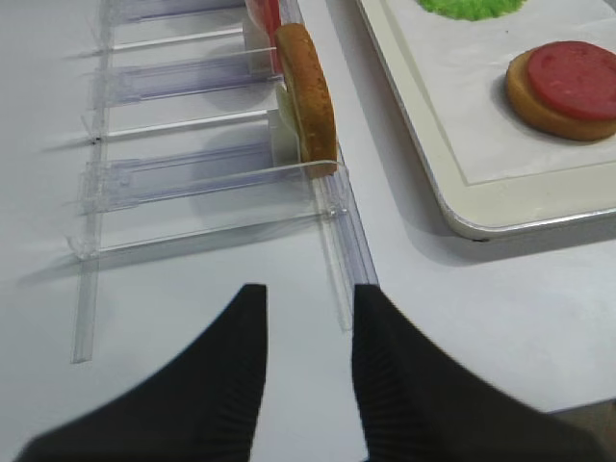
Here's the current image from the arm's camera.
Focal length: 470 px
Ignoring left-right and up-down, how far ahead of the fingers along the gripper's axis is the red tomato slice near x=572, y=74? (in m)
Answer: 0.267 m
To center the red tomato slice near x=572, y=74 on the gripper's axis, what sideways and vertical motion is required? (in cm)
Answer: Right 20.0 cm, up 3.3 cm
